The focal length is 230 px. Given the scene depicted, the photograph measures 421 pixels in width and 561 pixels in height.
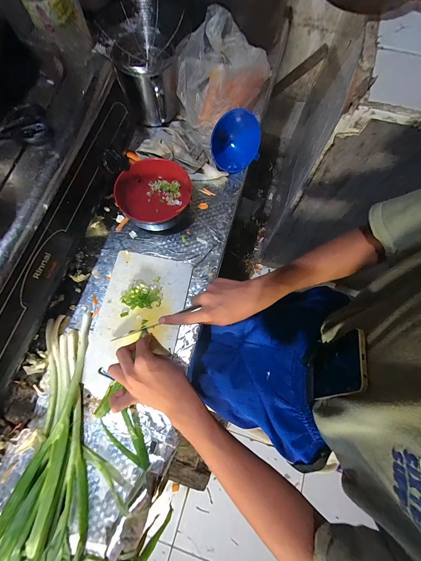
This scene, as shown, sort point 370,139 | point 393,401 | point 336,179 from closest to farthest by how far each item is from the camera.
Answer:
point 393,401
point 370,139
point 336,179

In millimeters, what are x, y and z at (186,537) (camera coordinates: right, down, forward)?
(-87, 931, 831)

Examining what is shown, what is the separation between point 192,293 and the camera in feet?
1.458

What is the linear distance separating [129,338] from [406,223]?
1.427 ft

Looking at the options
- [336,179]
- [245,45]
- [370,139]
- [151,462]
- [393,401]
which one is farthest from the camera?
[245,45]

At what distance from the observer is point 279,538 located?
0.255 m

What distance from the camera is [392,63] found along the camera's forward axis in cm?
39.3

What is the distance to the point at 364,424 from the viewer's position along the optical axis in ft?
0.768

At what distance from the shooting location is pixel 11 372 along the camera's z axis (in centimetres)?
38.5

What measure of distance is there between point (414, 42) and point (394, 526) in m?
0.681

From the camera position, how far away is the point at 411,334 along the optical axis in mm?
215

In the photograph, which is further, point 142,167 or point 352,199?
point 352,199

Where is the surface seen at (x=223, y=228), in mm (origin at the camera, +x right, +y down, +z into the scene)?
(27, -111, 484)

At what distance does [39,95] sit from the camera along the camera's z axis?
0.352 metres

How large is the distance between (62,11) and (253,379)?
30.41 inches

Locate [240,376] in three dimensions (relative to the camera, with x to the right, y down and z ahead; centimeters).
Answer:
(5.8, 18.4, 43.9)

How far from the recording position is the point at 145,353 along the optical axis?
0.335 metres

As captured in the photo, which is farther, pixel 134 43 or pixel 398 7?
pixel 134 43

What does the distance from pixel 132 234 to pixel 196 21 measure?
0.532m

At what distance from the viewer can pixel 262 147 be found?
3.920ft

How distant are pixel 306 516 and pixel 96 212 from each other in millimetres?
583

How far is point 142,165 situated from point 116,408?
0.430m

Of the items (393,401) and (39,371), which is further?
(39,371)
